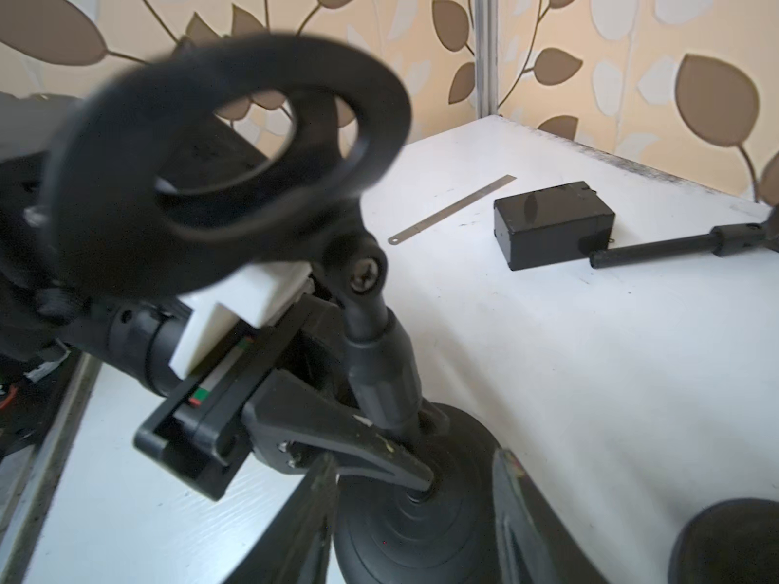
Checking alignment with the black box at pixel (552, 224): does the arm go left or right?
Answer: Easy: right.
Would the hand remain short of the black box following a 40 cm forward move along its axis? Return a boolean.
Answer: False
